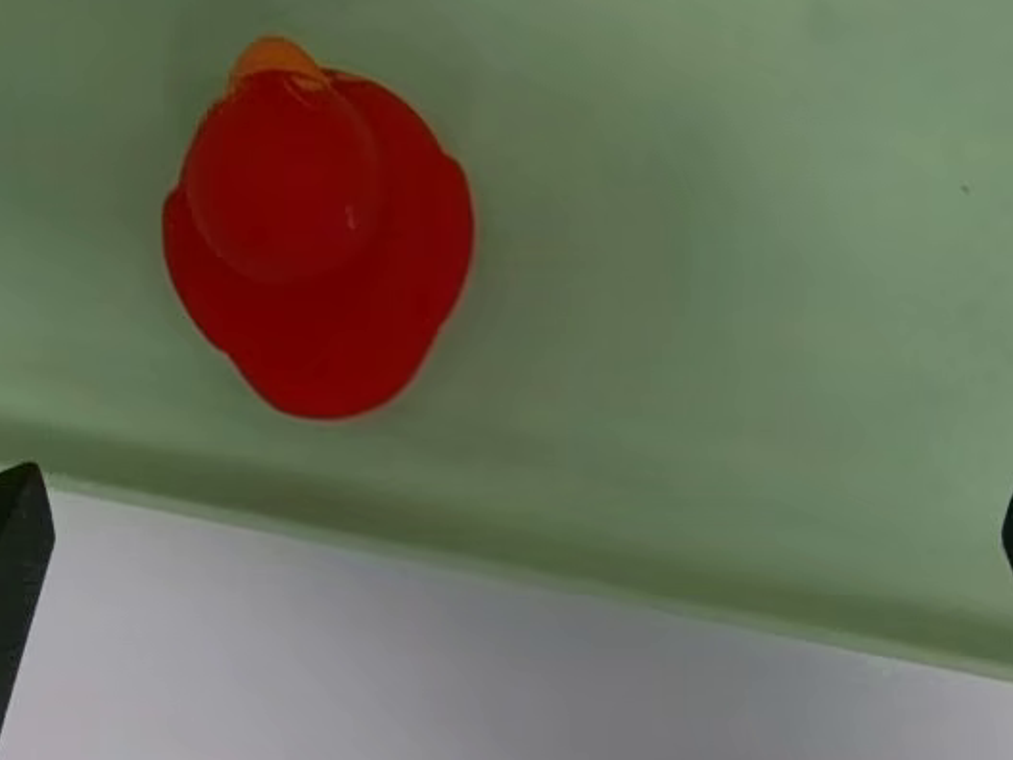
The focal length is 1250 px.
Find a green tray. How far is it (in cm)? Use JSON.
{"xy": [983, 181], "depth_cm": 18.5}
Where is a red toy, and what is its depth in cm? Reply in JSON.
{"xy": [317, 225], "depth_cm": 16.0}
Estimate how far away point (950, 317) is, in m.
0.19
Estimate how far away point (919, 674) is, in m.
0.21
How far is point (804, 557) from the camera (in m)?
0.21
